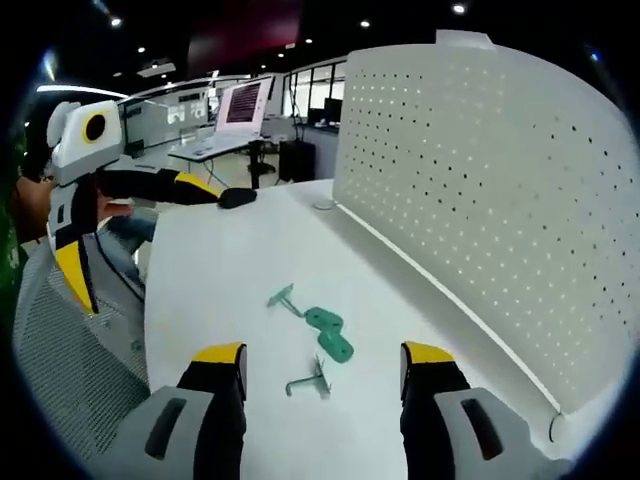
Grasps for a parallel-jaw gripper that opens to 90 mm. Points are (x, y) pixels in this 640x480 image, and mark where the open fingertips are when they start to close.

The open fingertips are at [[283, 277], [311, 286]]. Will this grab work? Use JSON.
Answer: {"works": false, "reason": "misses"}

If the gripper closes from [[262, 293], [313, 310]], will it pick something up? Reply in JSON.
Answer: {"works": true}

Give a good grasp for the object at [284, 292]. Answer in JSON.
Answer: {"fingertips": [[284, 280], [288, 322]]}

